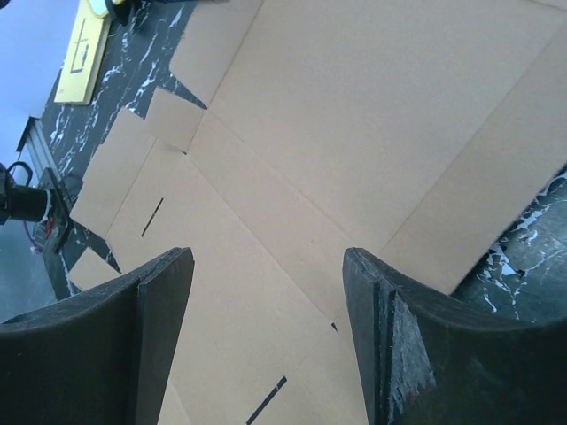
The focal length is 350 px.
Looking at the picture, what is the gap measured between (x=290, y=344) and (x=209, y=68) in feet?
1.037

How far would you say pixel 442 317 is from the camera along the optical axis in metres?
0.072

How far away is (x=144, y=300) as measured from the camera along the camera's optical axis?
0.337 ft

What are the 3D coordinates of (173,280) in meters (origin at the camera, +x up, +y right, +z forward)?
(-0.024, -0.041, 0.128)

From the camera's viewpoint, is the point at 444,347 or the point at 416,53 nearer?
the point at 444,347

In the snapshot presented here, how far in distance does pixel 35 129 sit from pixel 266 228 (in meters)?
0.753

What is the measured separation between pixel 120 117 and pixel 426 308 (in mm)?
554

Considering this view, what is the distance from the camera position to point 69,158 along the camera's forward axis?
63.1cm

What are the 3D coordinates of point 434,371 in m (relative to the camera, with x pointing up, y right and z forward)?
(-0.030, 0.029, 0.067)

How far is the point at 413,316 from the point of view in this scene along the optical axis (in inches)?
3.01

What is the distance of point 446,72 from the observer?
0.234 m

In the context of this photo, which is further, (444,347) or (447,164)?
(447,164)

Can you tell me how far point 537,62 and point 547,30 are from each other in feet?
0.063

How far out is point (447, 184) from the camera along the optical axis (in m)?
0.222

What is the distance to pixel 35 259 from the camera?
65.7 centimetres

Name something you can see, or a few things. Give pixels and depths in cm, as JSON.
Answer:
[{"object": "yellow sheet", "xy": [83, 49], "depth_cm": 63.5}, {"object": "cardboard", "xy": [354, 115], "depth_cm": 27.3}]

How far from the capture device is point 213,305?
1.110 feet

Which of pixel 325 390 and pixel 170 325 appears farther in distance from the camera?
pixel 325 390
